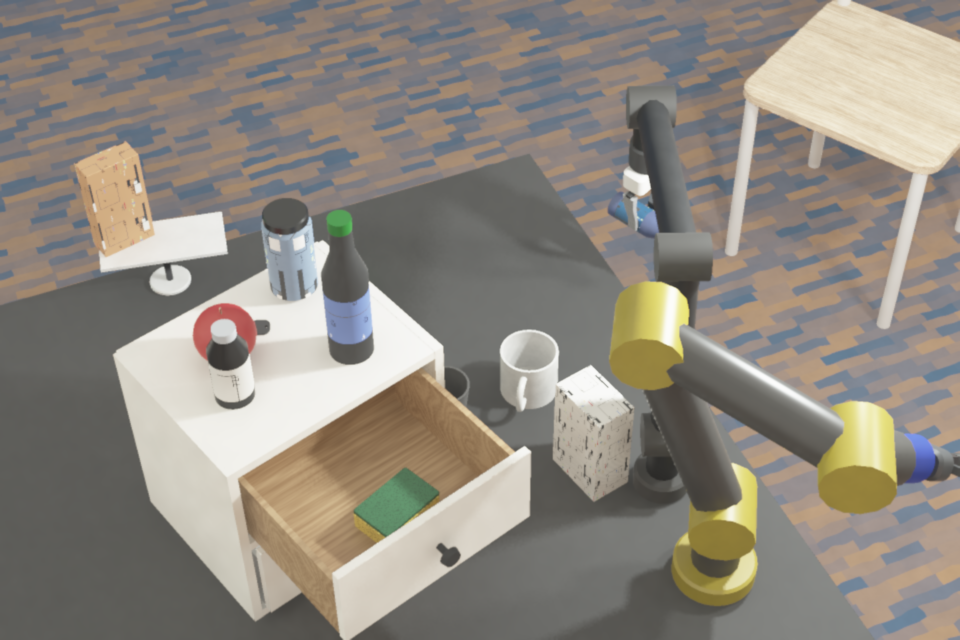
Give an estimate of the overall length of the box located at (592,432). [feet] Somewhere around 0.6 ft.
Give an estimate of the overall length of the mug located at (529,369). [feet] Somewhere around 0.4 ft.
Before I do anything, I need to know how wide the mug located at (529,369) is. [feet] Looks like 0.3 ft.
What's the depth to the bottle located at (230,366) (feet)? Close to 6.4 ft.
Let me know the depth of the sponge located at (395,505). [feet] About 6.7 ft.
